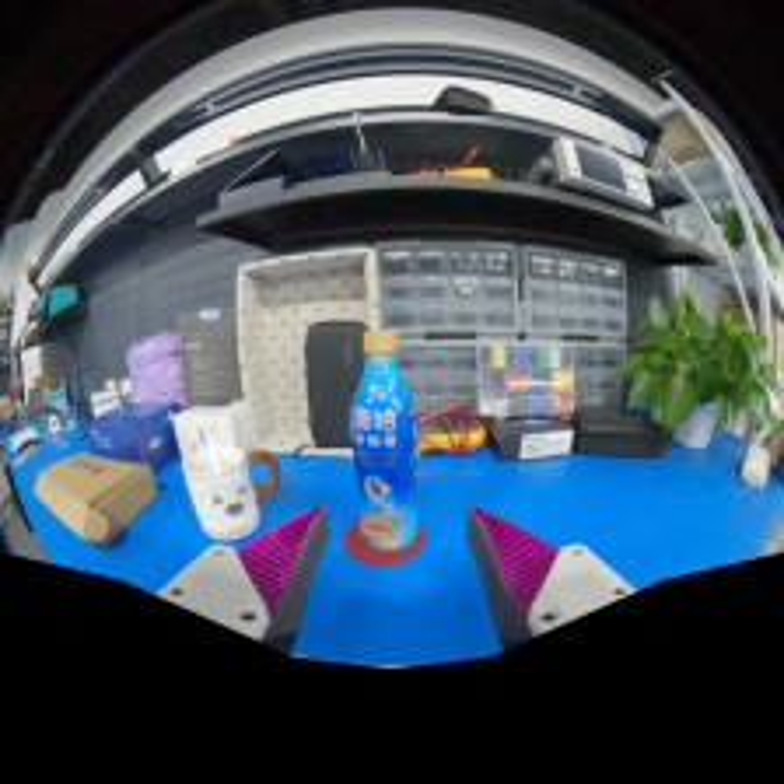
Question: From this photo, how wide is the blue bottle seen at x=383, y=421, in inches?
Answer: Maybe 2.1in.

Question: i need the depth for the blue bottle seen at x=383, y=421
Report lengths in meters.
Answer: It's 0.246m away.

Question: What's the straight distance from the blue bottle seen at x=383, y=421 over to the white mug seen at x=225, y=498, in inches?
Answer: That's roughly 7.6in.

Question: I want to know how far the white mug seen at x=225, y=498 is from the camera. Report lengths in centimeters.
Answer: Maybe 27.3cm.

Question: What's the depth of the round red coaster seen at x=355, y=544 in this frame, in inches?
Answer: The camera is 11.8in from the round red coaster seen at x=355, y=544.

